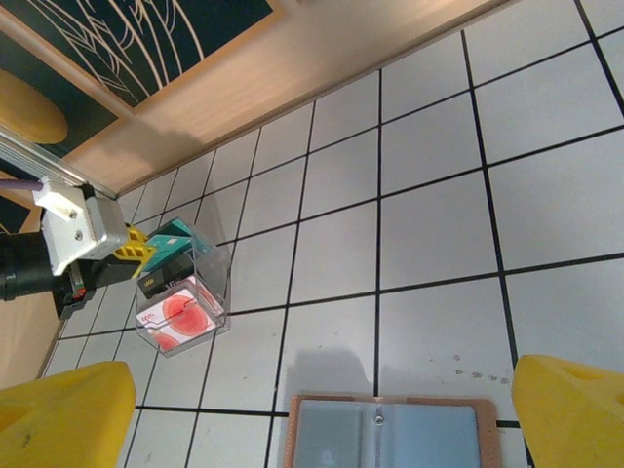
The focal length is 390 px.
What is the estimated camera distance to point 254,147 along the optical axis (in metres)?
0.57

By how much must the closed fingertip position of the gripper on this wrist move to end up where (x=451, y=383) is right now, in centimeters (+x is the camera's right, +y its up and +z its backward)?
(9.5, -6.6, -17.1)

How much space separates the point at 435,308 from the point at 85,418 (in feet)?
0.86

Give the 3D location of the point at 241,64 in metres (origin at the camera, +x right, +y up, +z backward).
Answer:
(-0.100, 0.245, -0.542)

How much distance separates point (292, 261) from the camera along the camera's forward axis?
0.41 m

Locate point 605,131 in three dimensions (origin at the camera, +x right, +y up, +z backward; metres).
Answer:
(0.218, 0.079, -0.282)

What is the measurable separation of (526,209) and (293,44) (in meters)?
0.37

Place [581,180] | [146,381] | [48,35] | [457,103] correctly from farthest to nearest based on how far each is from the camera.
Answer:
[48,35] > [146,381] > [457,103] > [581,180]

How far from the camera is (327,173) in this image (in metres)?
0.45

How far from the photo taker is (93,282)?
0.35m

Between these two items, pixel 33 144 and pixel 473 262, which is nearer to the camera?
pixel 473 262

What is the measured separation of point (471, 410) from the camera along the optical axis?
0.25m

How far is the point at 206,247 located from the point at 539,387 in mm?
410

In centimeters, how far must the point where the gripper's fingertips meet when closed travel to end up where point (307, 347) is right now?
26.3

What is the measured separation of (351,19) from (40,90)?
0.52 meters

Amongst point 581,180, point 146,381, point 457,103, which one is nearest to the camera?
point 581,180

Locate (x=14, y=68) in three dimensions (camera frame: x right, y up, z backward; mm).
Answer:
(-463, 264, -594)

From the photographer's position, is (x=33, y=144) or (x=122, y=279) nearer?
(x=122, y=279)

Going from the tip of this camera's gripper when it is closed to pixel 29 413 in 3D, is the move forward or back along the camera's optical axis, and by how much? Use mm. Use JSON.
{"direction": "back", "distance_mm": 25}

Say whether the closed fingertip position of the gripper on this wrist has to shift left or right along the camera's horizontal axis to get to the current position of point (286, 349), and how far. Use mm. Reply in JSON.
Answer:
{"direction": "left", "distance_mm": 26}

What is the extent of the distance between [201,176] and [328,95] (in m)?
0.25

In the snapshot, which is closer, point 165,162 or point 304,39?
point 304,39

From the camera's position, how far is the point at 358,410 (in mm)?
287

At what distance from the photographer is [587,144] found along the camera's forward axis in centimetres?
28.5

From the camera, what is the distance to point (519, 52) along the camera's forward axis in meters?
0.36

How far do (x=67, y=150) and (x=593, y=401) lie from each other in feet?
2.91

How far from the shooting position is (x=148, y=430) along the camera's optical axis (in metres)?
0.42
